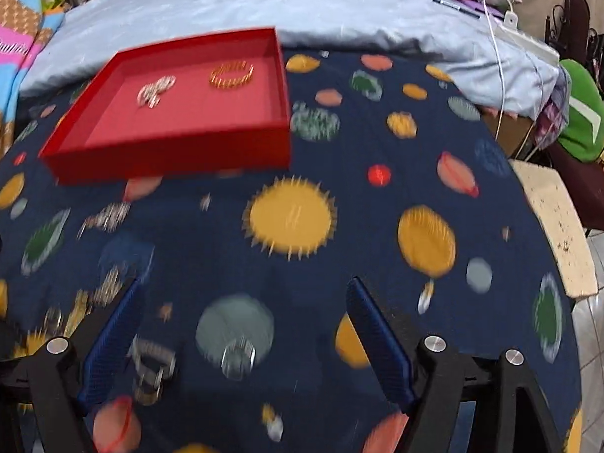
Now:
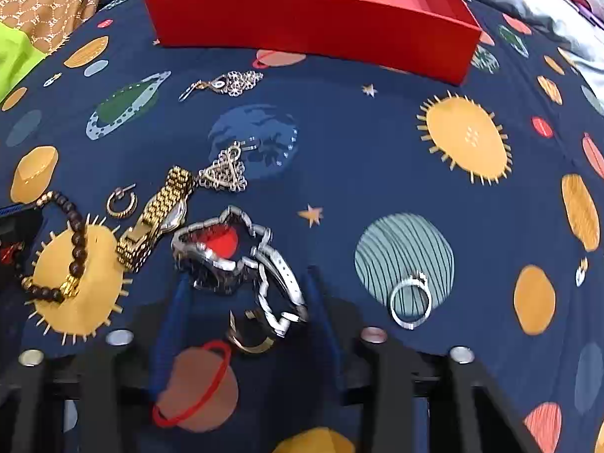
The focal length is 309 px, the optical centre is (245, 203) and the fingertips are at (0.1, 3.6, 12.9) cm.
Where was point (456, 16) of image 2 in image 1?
[280, 108]
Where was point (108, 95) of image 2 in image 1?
[31, 235]
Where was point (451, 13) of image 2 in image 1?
[278, 103]
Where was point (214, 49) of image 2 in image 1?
[97, 185]
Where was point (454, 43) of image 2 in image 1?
[271, 140]
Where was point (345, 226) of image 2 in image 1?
[188, 314]
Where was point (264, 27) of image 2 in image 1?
[128, 164]
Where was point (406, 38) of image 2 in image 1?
[232, 148]
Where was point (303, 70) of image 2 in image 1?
[159, 193]
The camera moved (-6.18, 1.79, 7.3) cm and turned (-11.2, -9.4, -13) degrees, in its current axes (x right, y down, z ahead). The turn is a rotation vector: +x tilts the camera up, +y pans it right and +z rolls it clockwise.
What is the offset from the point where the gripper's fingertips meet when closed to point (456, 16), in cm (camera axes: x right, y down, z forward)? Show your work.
Same point in image 1: (280, 108)
Lens distortion: too large to triangulate
Depth ≈ 16.7 cm
Right of the camera ≈ 16.6 cm
Down from the camera ≈ -14.8 cm
Offset = (right, down, depth) − fingertips = (16.6, -14.8, 16.7) − (0.1, 3.6, 12.9) = (16.5, -18.4, 3.8) cm
If I closed now, would that point be between the fingertips? no
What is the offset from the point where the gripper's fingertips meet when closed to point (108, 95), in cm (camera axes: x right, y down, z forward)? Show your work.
Same point in image 1: (31, 235)
Lens distortion: too large to triangulate
Depth ≈ 20.8 cm
Right of the camera ≈ -10.5 cm
Down from the camera ≈ -8.2 cm
Offset = (right, down, depth) − fingertips = (-10.5, -8.2, 20.8) − (0.1, 3.6, 12.9) = (-10.6, -11.8, 7.9) cm
If I closed now, would that point be between the fingertips? no
